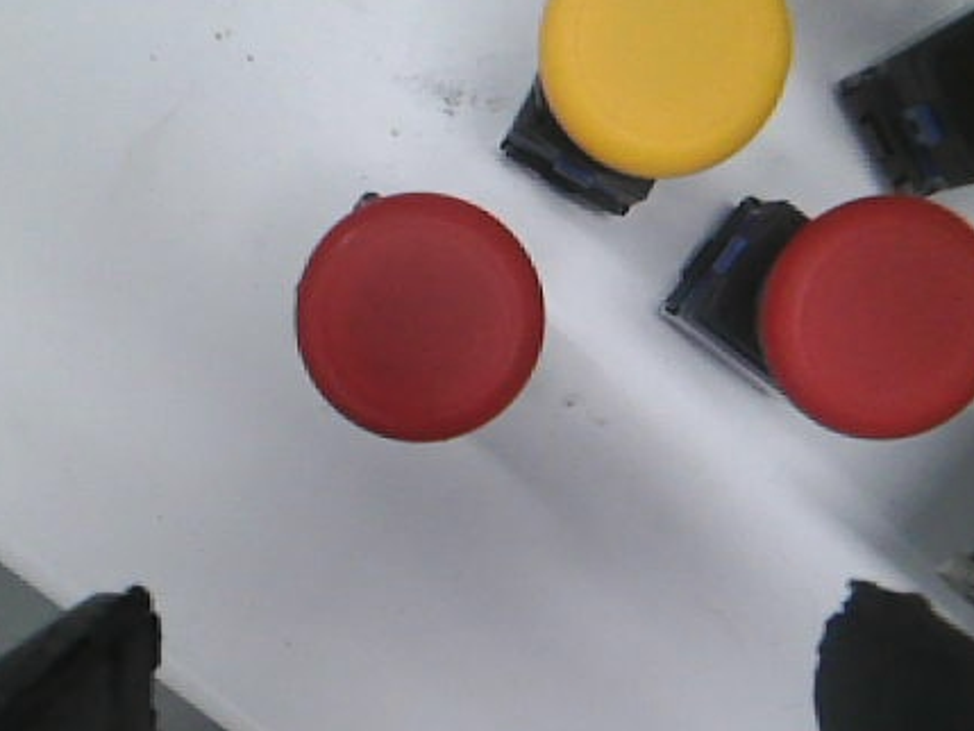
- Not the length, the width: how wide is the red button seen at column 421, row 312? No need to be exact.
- 4 cm
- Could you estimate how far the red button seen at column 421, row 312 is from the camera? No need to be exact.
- Estimated at 17 cm.
